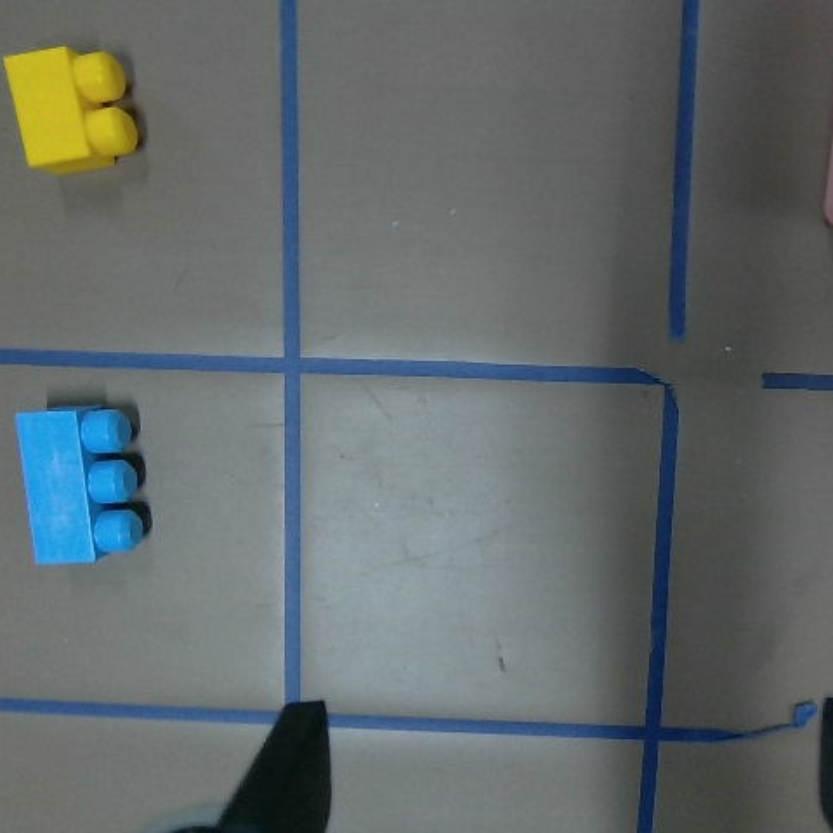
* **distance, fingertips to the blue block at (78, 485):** 43.0 cm
